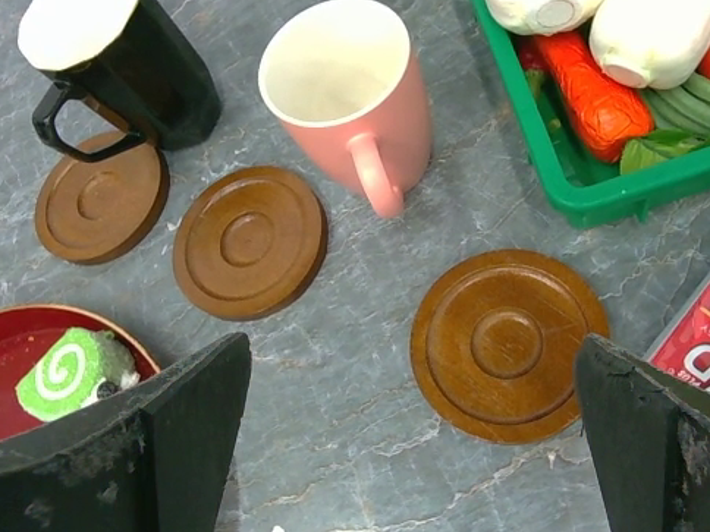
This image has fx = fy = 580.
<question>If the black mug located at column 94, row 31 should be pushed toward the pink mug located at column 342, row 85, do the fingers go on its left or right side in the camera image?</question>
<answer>left</answer>
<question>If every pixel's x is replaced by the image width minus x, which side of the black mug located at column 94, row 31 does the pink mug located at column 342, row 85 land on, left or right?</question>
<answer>left</answer>
